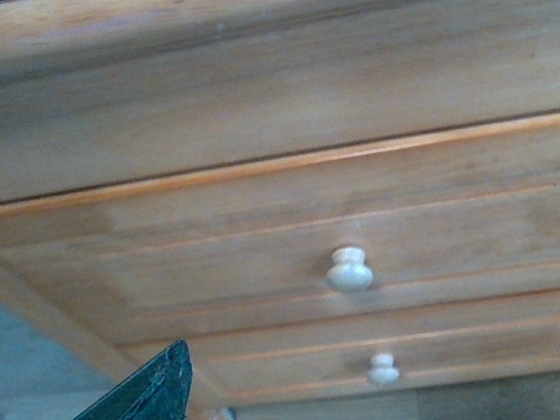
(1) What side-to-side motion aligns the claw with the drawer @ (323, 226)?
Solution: 0.021 meters to the left.
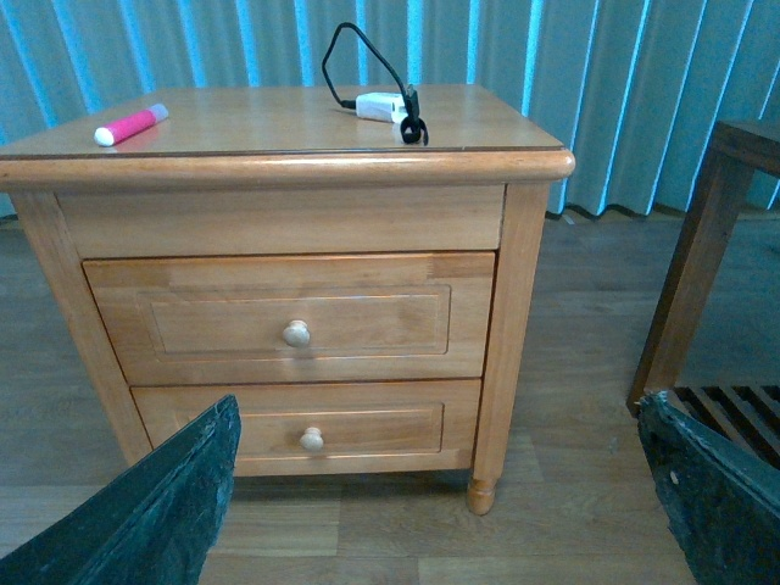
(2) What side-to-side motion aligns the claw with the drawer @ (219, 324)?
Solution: 0.173 meters to the left.
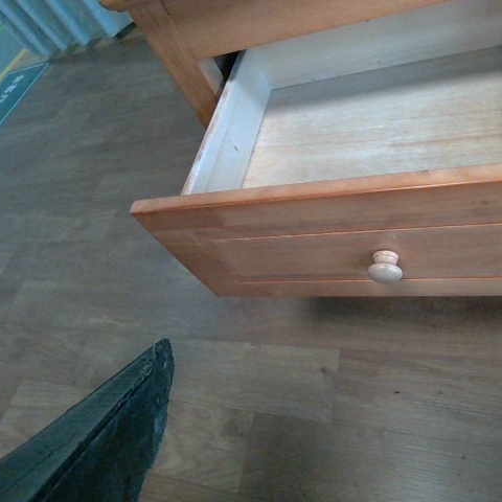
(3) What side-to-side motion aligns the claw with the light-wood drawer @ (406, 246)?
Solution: 0.065 meters to the right.
